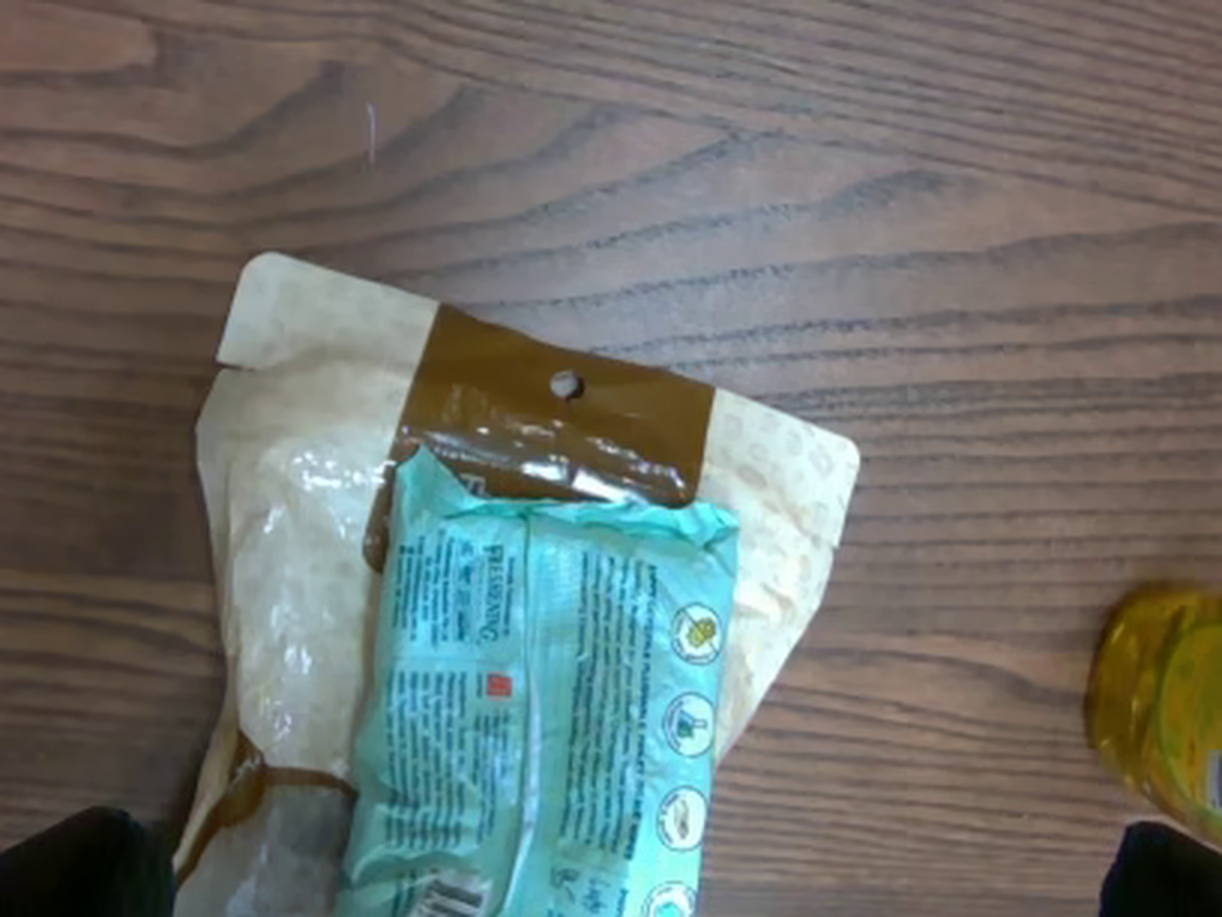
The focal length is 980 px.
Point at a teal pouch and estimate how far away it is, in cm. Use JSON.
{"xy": [516, 900], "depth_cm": 19.9}
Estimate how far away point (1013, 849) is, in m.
0.277
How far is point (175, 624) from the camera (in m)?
0.228
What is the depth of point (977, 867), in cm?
27.6
